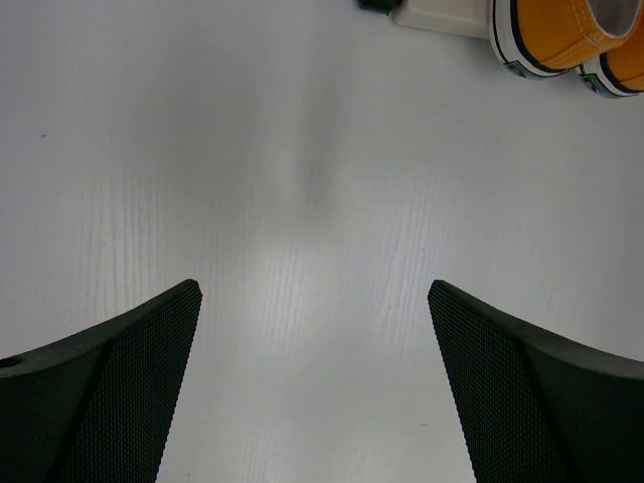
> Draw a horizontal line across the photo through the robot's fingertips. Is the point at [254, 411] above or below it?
below
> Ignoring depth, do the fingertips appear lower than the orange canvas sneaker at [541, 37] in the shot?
yes
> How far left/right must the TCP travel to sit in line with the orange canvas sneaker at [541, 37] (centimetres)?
13.3 right
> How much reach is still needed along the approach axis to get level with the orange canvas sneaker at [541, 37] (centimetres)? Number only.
15.7
